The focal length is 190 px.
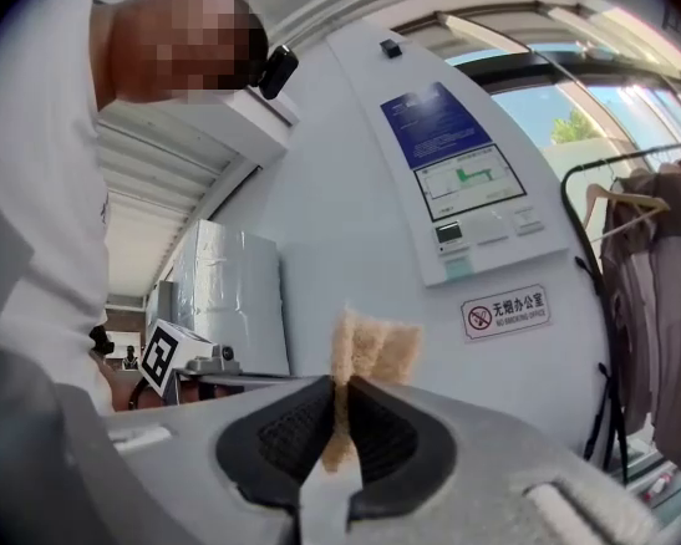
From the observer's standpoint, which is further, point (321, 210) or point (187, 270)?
point (321, 210)

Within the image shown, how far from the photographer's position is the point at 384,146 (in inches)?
26.85

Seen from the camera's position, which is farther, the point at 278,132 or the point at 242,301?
the point at 278,132

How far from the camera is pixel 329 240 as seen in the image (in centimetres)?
77.6

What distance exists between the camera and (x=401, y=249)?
60.7 cm

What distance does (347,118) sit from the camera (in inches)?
34.37

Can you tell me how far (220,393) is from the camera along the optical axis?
149mm

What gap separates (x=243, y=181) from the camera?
4.505 ft

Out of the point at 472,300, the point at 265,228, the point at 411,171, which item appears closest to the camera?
the point at 472,300

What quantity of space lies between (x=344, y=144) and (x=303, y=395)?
1.031 metres

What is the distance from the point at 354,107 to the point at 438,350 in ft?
4.054

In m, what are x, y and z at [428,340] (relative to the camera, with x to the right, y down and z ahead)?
(0.264, 0.202, 0.509)

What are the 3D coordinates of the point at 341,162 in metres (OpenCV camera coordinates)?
(0.004, -0.524, 0.826)

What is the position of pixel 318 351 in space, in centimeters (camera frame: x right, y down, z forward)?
(-9.0, 31.2, 70.5)

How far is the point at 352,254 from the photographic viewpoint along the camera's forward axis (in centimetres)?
70.3

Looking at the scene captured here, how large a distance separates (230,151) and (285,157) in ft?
1.982

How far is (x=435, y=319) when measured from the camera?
0.513m

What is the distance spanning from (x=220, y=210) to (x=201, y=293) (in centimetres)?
135.4

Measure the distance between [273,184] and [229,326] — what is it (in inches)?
35.71

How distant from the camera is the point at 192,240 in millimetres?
604

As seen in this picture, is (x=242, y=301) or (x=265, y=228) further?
(x=265, y=228)

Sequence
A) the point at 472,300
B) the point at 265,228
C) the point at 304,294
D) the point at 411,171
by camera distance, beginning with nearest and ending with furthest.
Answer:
the point at 472,300, the point at 411,171, the point at 304,294, the point at 265,228

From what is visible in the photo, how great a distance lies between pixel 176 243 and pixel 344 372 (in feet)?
9.694
